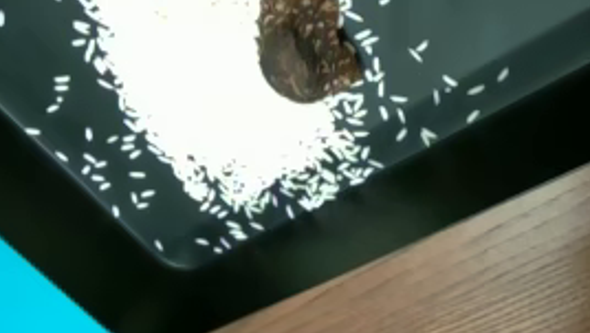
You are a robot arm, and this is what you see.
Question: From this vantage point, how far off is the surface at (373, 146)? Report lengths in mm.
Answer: 281 millimetres

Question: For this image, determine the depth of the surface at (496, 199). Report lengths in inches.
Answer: 9.5 inches

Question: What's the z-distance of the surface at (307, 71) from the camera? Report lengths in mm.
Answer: 242 millimetres

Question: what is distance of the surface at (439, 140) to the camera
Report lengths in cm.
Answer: 27.1 centimetres

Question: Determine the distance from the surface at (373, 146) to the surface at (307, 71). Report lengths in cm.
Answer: 5.3 centimetres

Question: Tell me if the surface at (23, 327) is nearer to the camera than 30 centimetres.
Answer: no

